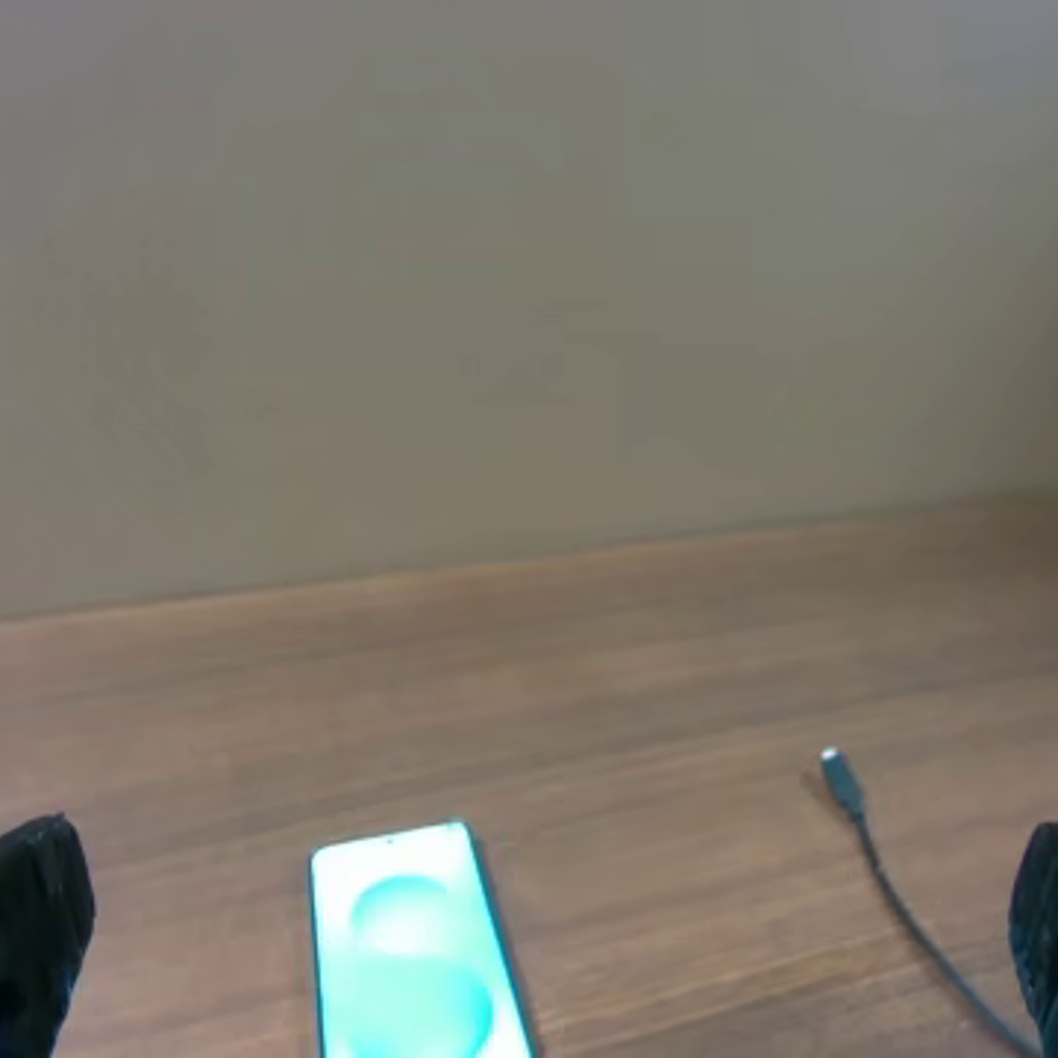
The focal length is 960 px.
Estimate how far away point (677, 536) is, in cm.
72.0
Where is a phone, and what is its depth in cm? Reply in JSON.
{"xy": [418, 983], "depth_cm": 34.3}
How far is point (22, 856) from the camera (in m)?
0.08
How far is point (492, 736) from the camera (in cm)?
49.1
